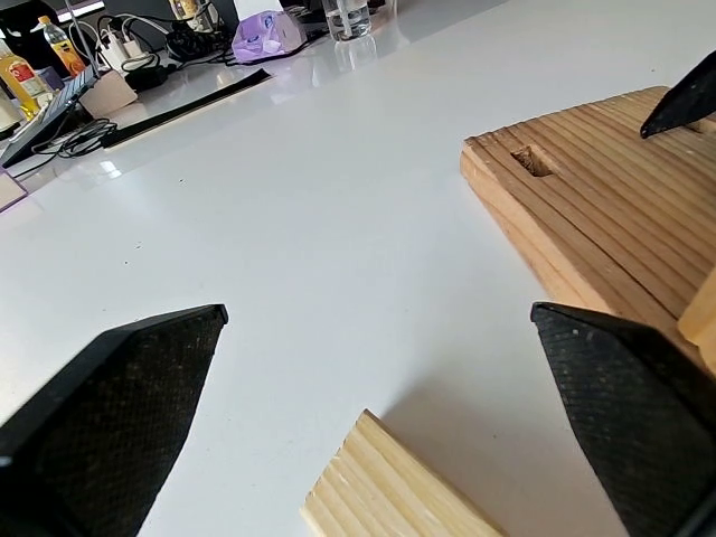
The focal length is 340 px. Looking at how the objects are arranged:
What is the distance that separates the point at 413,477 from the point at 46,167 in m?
0.73

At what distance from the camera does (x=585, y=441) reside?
0.244ft

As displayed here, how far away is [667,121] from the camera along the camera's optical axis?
0.18 metres

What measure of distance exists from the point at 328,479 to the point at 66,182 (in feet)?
1.88

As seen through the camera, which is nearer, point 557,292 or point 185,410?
point 185,410

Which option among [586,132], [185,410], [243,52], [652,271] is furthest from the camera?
[243,52]

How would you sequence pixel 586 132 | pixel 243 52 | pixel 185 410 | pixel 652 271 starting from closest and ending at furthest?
pixel 185 410
pixel 652 271
pixel 586 132
pixel 243 52

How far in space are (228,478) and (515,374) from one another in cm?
12.2

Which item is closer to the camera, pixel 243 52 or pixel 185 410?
pixel 185 410

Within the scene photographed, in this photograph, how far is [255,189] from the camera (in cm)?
30.8

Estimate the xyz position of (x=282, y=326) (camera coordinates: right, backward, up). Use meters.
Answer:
(-0.047, -0.187, -0.020)

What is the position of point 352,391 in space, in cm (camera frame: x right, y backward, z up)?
(-0.6, -15.0, -4.5)

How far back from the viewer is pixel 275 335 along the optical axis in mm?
183

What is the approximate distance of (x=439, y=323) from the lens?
0.537 feet

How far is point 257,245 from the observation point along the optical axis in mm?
246

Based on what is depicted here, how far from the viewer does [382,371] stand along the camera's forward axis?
15.3cm

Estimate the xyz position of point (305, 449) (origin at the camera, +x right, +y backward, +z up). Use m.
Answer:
(-0.025, -0.137, -0.064)

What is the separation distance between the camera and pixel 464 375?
0.14m

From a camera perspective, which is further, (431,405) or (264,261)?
(264,261)

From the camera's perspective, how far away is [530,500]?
11.0 cm

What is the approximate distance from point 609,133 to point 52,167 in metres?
0.73

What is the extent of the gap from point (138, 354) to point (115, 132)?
2.155 ft

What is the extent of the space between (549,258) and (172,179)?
0.39m
